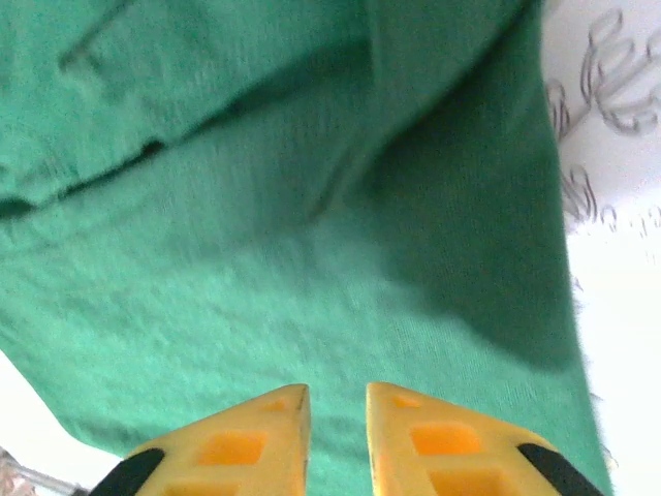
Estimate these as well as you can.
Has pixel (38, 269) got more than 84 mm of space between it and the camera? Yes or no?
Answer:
yes
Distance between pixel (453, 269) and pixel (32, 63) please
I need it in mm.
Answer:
129 mm
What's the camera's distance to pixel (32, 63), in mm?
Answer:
113 mm
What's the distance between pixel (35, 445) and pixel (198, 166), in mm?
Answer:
530 mm
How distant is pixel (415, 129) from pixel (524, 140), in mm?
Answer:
21 mm
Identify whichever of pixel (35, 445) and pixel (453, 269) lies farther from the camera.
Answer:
pixel (35, 445)
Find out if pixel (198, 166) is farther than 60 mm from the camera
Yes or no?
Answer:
yes
